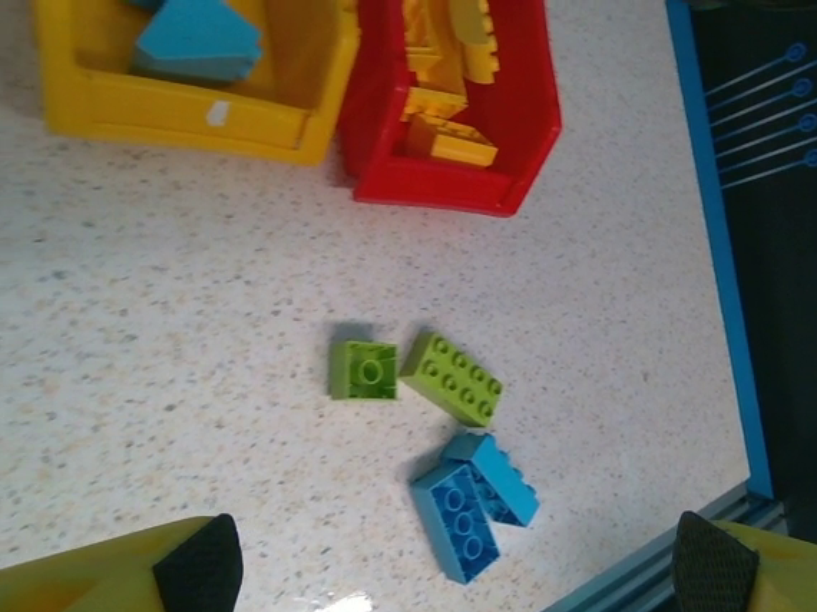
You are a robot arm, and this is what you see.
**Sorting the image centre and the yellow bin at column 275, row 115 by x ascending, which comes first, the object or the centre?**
the object

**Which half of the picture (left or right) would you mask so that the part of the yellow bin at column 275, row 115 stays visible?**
right

